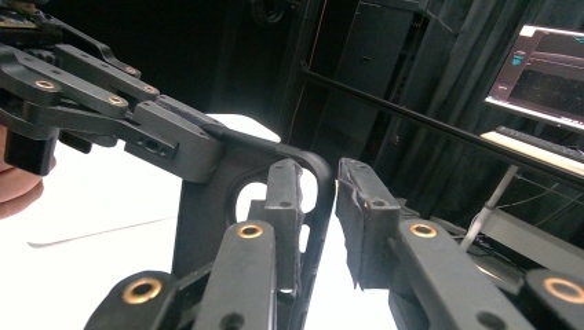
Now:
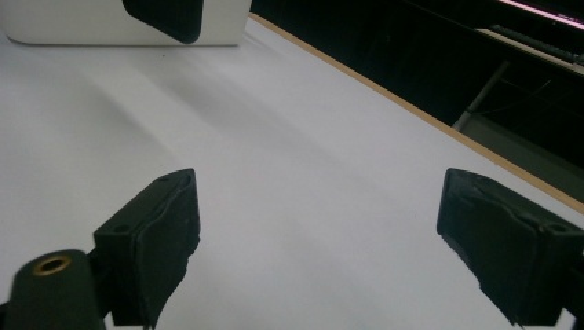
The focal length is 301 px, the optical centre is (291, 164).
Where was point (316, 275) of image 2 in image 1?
out of view
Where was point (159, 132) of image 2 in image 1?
out of view
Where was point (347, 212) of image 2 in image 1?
out of view
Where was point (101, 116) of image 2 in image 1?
out of view
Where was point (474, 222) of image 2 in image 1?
on the gripper
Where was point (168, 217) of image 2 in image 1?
on the gripper
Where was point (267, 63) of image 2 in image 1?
hidden
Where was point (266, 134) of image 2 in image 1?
out of view
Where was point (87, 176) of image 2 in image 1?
out of view
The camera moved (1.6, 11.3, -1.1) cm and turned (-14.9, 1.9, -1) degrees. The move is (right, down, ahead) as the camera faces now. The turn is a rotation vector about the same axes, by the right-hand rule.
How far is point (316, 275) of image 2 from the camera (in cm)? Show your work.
In image 1: out of view, so can't triangulate
Depth by eye ≈ 18.2 cm
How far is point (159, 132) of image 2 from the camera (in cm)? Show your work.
In image 1: out of view, so can't triangulate
Depth by eye ≈ 24.1 cm
